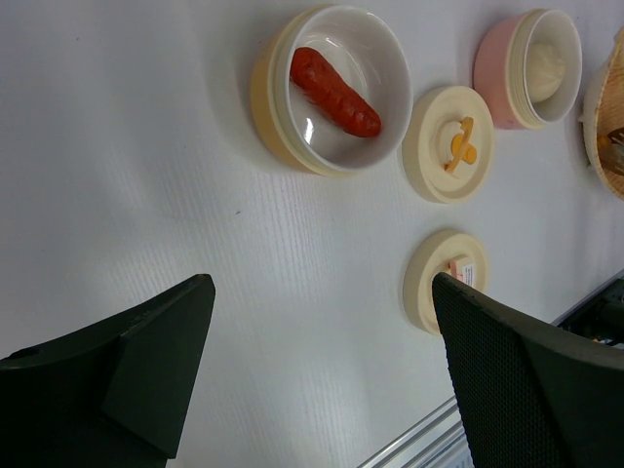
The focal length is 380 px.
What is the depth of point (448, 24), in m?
0.366
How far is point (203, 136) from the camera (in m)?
0.262
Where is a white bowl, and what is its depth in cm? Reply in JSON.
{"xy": [352, 38], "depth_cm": 28.0}
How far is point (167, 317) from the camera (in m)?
0.107
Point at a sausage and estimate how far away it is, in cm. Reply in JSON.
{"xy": [326, 90], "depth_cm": 25.5}
